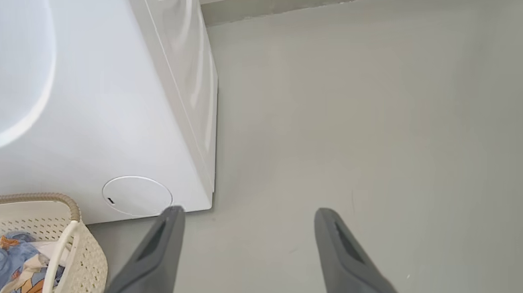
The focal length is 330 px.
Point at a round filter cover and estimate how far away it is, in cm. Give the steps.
Location: (137, 196)
Endpoints: (102, 197), (171, 197)
Span in the image = 171 - 102 = 69 px
Real span: about 10.6 cm
Distance = focal length * real span / span in the image = 330 * 10.6 / 69 = 50.7 cm
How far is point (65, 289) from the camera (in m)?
0.391
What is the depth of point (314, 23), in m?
0.961
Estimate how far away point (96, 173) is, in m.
0.469
